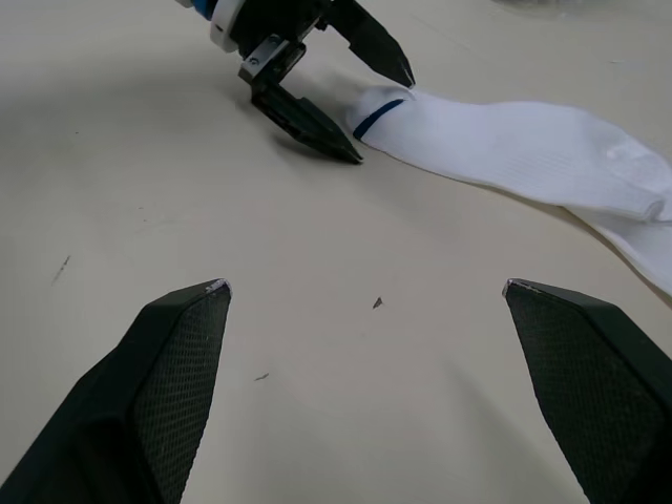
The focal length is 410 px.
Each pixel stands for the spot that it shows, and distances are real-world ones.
measured distance the point at (357, 129) to the point at (591, 172): 15 cm
closer: the point at (456, 114) or the point at (574, 460): the point at (574, 460)
farthest of the point at (583, 309) and the point at (591, 172): the point at (591, 172)
the point at (544, 103) or the point at (360, 187) in front: the point at (360, 187)
depth to the point at (357, 129): 27 cm
real distance the point at (456, 114) to the point at (583, 309): 24 cm
